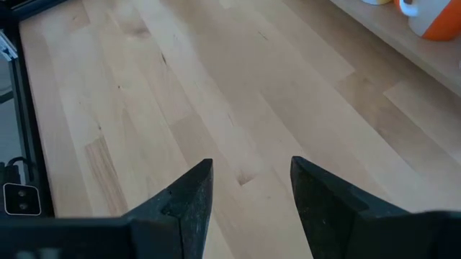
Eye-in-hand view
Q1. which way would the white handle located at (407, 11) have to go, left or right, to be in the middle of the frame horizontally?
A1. left

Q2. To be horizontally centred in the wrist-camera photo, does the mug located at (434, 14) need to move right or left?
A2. left

